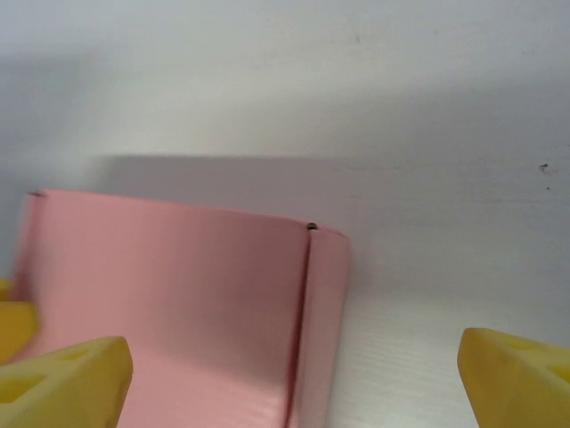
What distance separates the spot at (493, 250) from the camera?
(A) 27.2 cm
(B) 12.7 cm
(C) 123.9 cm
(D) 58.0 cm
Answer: B
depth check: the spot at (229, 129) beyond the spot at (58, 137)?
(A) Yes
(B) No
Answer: B
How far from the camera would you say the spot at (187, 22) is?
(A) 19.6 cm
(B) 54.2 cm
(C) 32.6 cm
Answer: A
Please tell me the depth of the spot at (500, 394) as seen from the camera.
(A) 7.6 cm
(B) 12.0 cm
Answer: A
